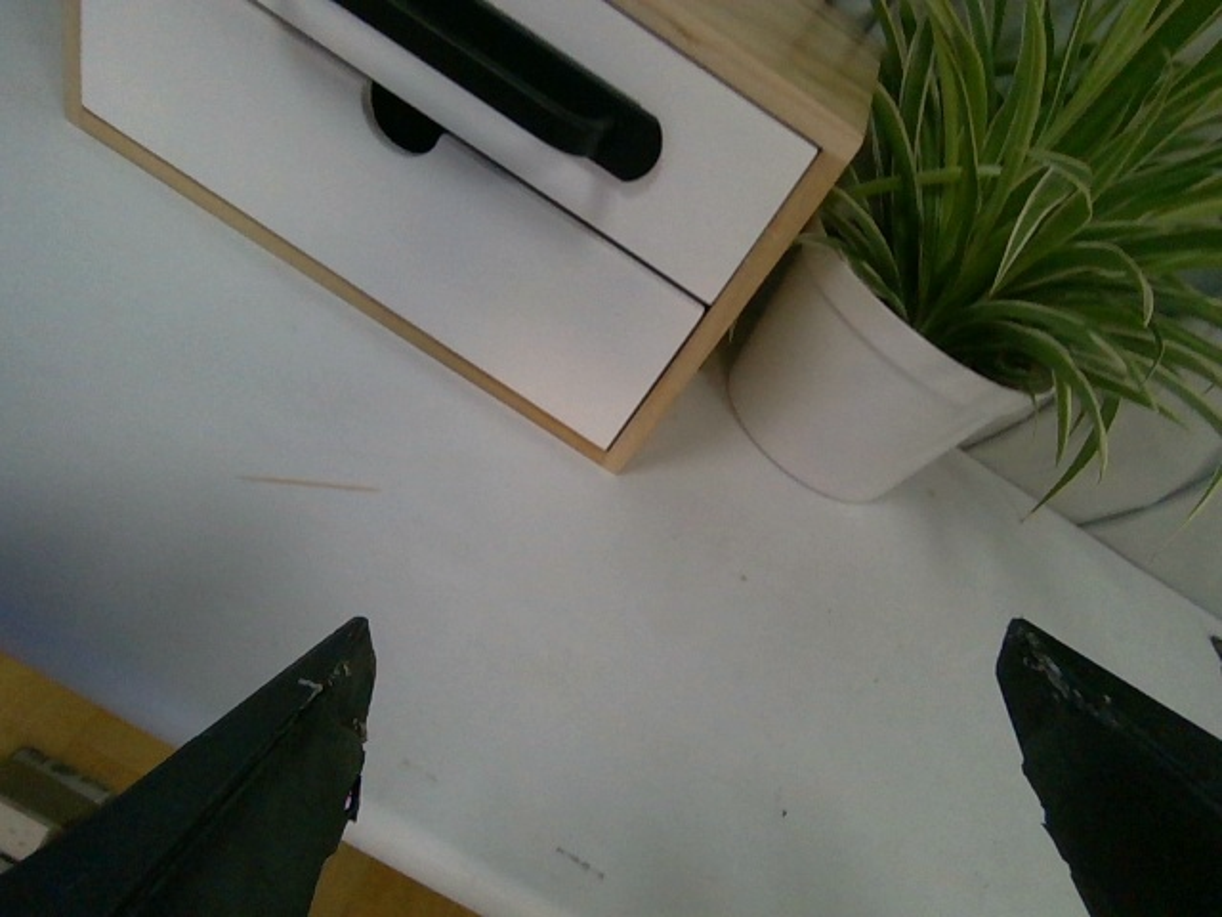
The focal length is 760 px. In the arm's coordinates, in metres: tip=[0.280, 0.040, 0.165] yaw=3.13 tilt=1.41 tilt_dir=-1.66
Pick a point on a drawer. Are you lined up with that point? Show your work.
Drawer: pixel (716, 161)
Where the gripper would land if lowered straight down: below the picture
Offset right in the picture ~ 0.038 m
Offset up in the picture ~ 0.247 m
Picture right, in the arm's axes = (cos(yaw), sin(yaw)) = (cos(3.13), sin(3.13)) = (-1.000, 0.012)
Picture up, in the arm's axes = (-sin(yaw), cos(yaw)) = (-0.012, -1.000)
Move = offset right * picture right + offset up * picture up = 0.038 * (-1.000, 0.012) + 0.247 * (-0.012, -1.000) = (-0.041, -0.247) m
Goal = tip + move = (0.280, 0.040) + (-0.041, -0.247) = (0.239, -0.207) m
Distance to move = sqrt((-0.041)**2 + (-0.247)**2) = 0.250 m
Lined up (within 0.02 m)? 0.250 >= 0.02, so no
